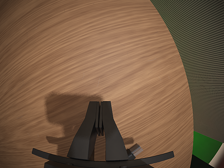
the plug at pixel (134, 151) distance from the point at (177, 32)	58cm
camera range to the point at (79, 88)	11cm
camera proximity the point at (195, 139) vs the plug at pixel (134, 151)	The plug at pixel (134, 151)
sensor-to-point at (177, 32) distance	41cm
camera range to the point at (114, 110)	12cm
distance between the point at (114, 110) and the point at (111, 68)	5cm
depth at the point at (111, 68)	11cm
